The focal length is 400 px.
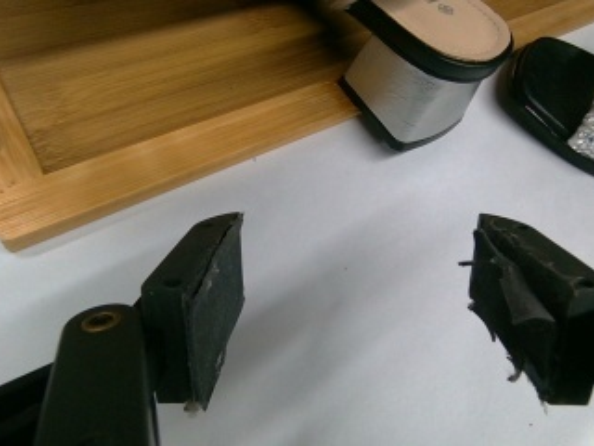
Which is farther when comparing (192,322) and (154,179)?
(154,179)

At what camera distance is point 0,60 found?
17.7 centimetres

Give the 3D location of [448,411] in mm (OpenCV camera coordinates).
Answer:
(60, 75, 156)

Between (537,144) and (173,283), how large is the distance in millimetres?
233

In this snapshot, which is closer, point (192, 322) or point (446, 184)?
point (192, 322)

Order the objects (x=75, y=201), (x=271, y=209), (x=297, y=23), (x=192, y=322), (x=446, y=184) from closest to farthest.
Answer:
(x=192, y=322) → (x=75, y=201) → (x=271, y=209) → (x=446, y=184) → (x=297, y=23)

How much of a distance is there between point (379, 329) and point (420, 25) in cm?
12.3

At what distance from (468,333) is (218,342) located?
0.421ft

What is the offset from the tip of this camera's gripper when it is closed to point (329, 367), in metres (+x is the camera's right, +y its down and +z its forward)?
(-0.005, 0.048, 0.043)

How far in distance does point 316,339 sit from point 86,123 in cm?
12.9

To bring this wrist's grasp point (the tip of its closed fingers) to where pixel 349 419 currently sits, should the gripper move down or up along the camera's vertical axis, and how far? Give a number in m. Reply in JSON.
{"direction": "down", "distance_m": 0.066}

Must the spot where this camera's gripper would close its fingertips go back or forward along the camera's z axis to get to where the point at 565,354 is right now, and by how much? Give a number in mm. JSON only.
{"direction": "back", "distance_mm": 45}

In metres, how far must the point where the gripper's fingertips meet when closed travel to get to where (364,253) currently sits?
0.066

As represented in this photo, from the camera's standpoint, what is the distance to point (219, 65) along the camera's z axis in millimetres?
199

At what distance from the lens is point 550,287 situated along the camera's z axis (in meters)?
0.071

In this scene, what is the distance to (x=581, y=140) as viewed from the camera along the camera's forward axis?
0.209m

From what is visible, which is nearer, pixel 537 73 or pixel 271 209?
pixel 271 209

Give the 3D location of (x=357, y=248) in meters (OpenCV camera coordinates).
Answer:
(0.027, 0.011, 0.178)

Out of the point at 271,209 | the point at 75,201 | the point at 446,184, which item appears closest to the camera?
the point at 75,201

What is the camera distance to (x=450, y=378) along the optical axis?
162mm

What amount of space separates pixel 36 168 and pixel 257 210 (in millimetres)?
84

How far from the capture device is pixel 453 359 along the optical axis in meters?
0.165

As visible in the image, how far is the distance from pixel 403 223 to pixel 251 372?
0.095 meters

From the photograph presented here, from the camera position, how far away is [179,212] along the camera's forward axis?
0.169m

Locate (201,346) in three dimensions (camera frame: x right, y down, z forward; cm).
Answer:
(-1.7, 2.3, 7.5)

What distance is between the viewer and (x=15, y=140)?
159mm

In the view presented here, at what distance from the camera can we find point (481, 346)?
170 mm
